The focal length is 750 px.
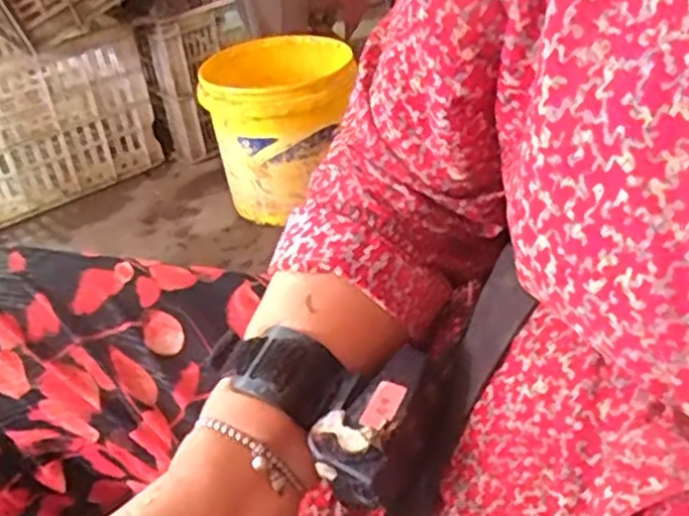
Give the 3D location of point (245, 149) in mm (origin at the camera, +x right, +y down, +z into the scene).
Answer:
(-170, -186, 1296)

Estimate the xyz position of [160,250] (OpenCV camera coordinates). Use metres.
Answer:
(-0.382, -0.016, 1.569)

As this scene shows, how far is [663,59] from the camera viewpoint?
8.07 inches

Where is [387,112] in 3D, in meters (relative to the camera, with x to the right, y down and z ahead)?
(0.020, -0.066, 0.343)

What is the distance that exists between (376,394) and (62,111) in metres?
1.39

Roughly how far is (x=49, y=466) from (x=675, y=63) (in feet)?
1.45

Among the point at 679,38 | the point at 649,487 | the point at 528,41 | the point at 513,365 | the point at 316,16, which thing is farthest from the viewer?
the point at 316,16

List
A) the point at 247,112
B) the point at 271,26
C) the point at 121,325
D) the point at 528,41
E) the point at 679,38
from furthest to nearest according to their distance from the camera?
the point at 271,26
the point at 247,112
the point at 121,325
the point at 528,41
the point at 679,38

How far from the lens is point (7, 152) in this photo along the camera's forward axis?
1.45m

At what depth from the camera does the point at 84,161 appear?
5.200ft

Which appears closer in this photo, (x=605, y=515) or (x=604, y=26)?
(x=604, y=26)

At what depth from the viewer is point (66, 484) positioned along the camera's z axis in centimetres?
50.0

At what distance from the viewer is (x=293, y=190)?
131.4 centimetres

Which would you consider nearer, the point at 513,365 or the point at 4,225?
the point at 513,365

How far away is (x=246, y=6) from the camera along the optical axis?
1.38m

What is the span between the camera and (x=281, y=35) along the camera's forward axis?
1.42m

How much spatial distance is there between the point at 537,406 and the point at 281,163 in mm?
1029

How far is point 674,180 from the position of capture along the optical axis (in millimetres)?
210

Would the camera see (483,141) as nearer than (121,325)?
Yes

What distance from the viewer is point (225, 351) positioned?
34.6 centimetres

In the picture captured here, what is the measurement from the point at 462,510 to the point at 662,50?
0.19m

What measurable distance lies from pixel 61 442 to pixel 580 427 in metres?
0.34

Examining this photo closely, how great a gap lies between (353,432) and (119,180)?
56.38 inches
